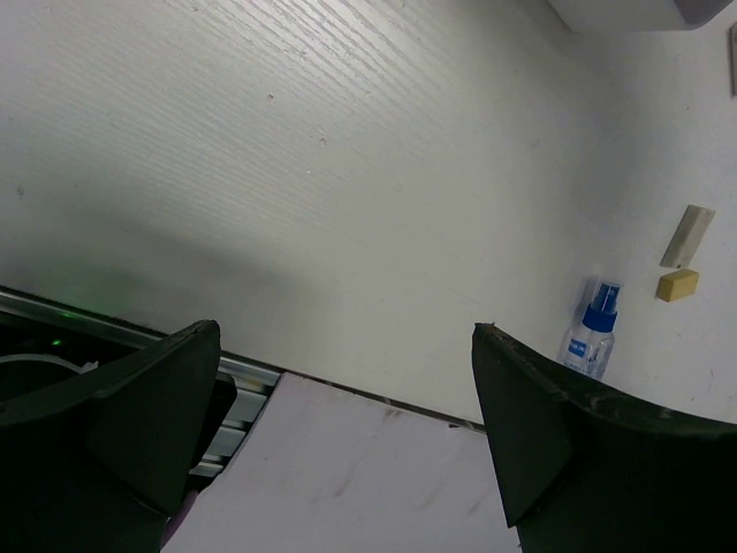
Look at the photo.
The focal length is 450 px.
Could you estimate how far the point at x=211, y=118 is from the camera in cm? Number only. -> 21.4
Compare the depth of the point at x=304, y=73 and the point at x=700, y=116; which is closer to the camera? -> point at x=304, y=73
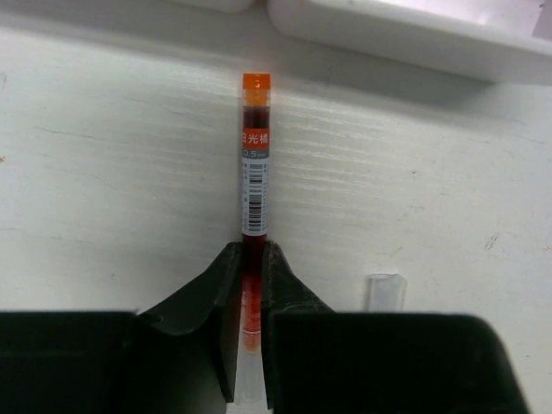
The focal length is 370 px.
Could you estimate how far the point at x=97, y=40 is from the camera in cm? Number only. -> 12.1
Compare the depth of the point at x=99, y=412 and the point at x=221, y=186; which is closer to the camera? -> point at x=99, y=412
